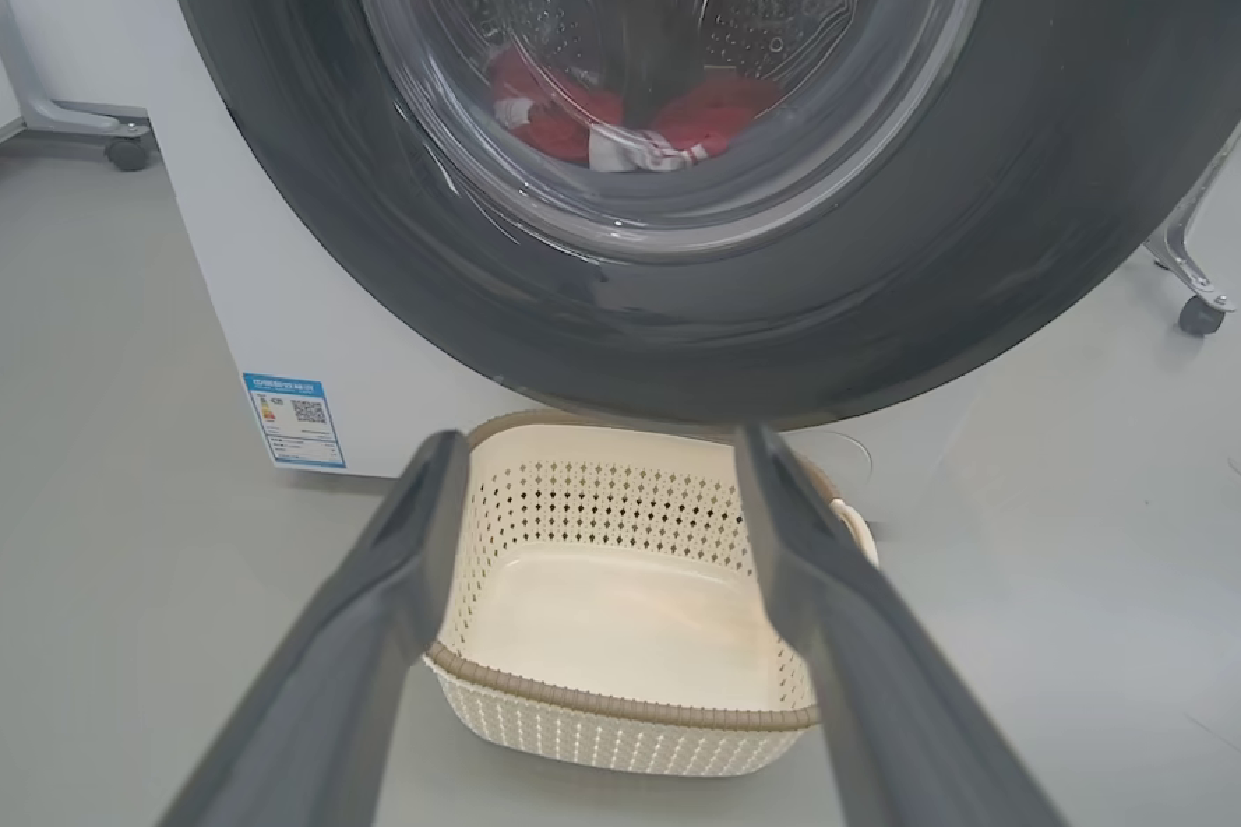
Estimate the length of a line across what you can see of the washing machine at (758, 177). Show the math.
Physical size ≈ 53.4 cm
Endpoints: (171, 177), (1195, 177)
Apparent size = 1195 − 171 = 1024 px
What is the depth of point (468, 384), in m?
0.53
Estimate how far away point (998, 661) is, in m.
0.55
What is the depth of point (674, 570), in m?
0.58
